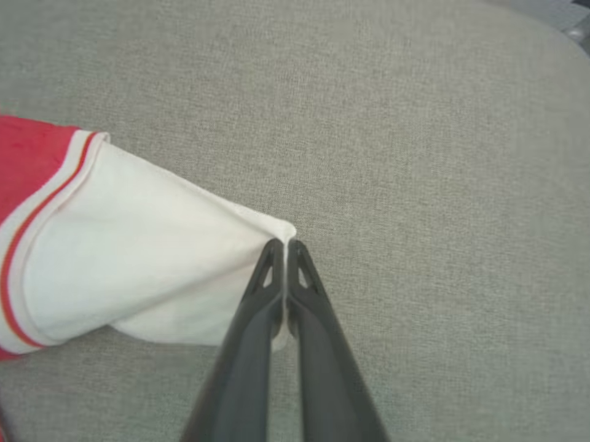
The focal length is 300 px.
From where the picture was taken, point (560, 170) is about 23.4 cm away.
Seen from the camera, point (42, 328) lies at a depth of 10.2 cm.
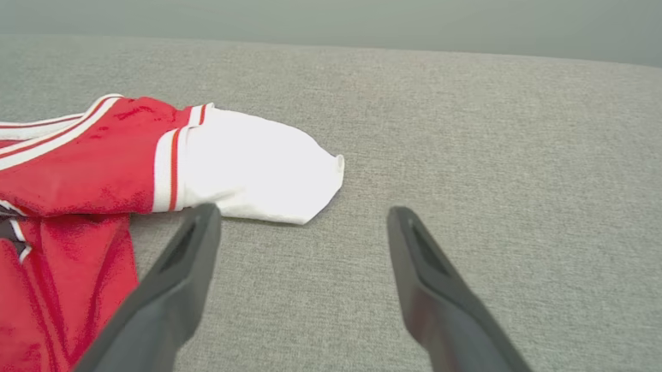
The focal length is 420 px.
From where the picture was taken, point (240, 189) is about 24.0 cm away.
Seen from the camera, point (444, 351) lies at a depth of 7.6 cm.
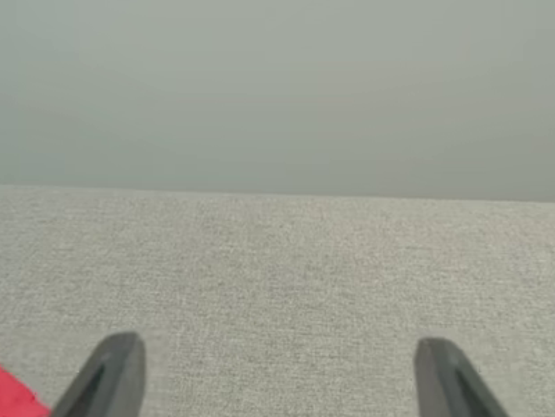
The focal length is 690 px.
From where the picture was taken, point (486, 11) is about 58.2 cm away.
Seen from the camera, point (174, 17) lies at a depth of 60.7 cm.
